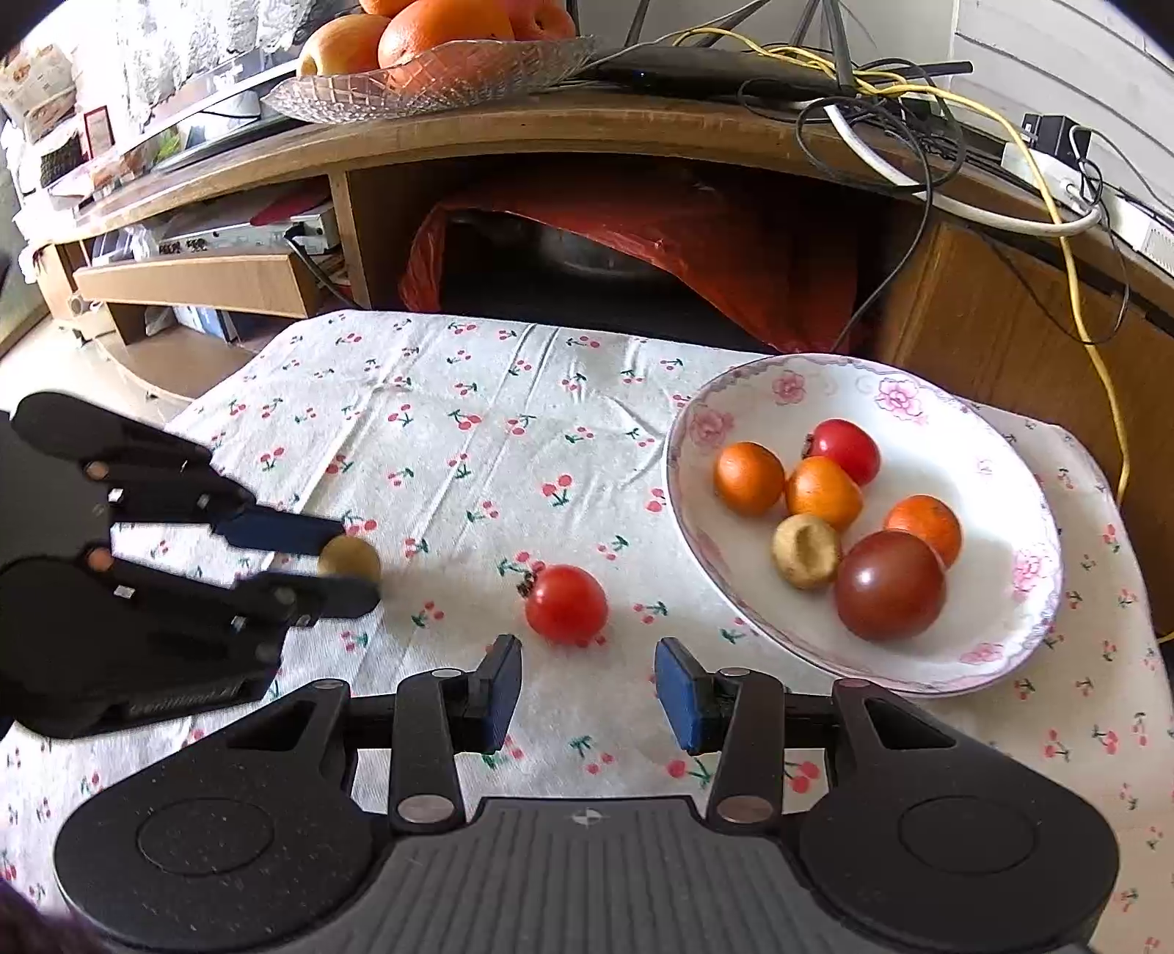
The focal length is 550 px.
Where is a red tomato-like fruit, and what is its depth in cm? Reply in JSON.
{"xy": [565, 605], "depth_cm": 17.8}
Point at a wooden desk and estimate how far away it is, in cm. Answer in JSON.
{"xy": [587, 124], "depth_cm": 23.3}
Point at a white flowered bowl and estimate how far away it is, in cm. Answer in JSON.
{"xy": [742, 410], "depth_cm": 24.2}
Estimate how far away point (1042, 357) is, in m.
0.231
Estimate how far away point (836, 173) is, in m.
0.192
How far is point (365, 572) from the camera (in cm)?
19.2
